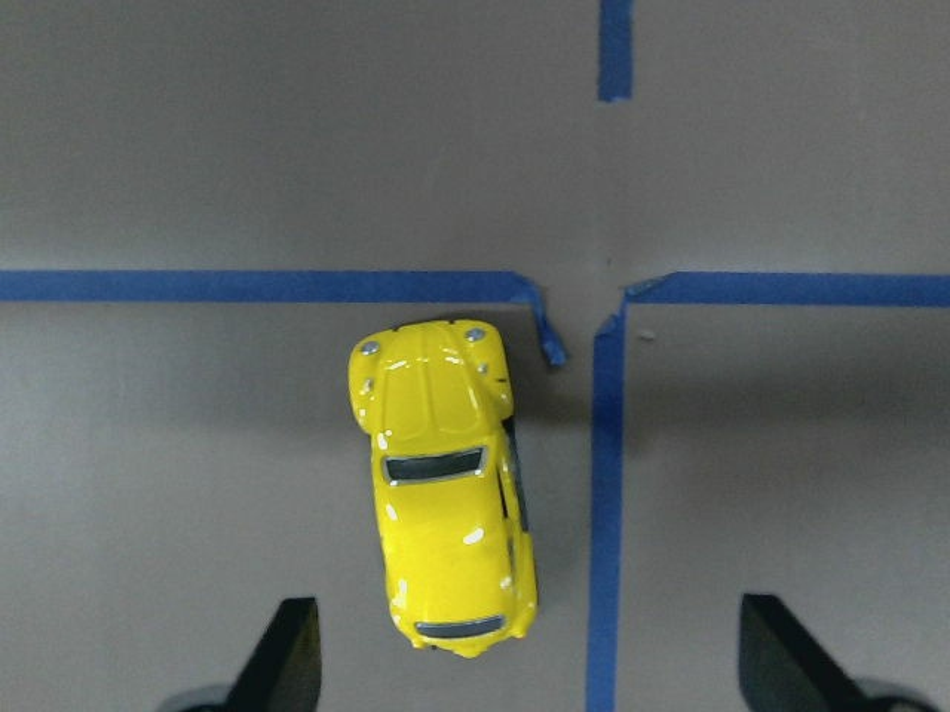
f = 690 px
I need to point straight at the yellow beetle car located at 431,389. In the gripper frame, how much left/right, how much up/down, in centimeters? Shift 2.6 cm to the left and 4.4 cm up.
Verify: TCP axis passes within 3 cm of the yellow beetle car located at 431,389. No.
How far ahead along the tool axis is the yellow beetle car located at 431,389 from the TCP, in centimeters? 4.3 cm more.
